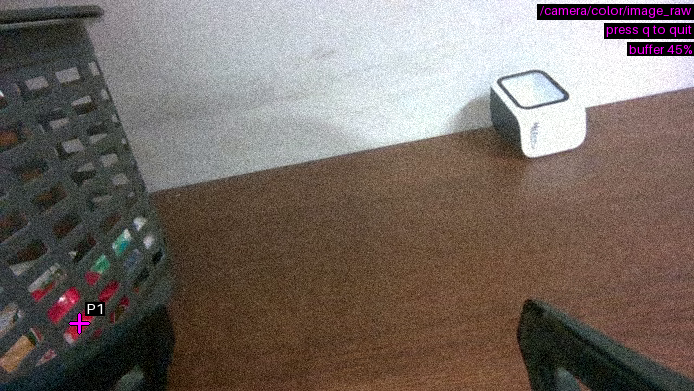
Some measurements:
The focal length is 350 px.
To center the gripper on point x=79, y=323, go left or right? left
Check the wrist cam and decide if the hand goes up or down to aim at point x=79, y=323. down
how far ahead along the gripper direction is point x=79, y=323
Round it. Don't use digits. thirteen centimetres
